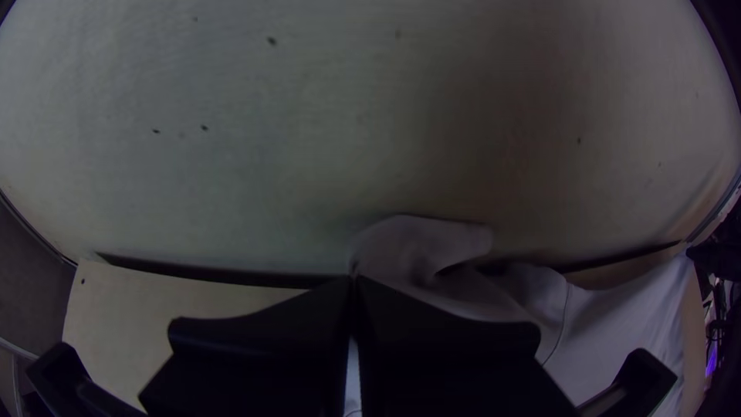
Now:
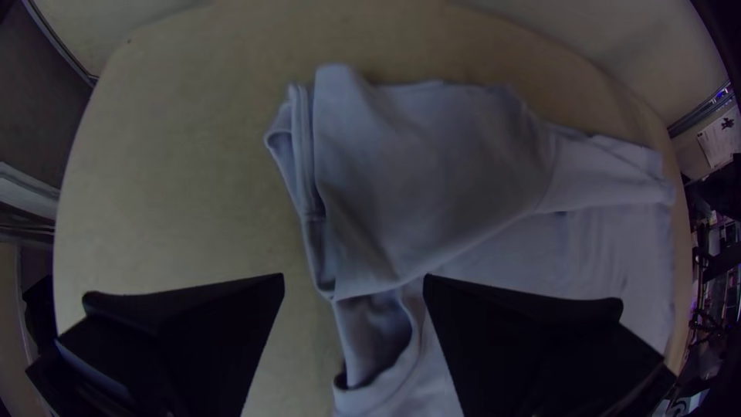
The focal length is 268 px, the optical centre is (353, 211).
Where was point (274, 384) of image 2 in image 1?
out of view
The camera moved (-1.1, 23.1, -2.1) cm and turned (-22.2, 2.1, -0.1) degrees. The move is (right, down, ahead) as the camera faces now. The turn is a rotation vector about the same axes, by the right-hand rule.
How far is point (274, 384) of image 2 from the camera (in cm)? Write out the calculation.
Match in image 1: out of view, so can't triangulate
Estimated depth ≈ 13.9 cm
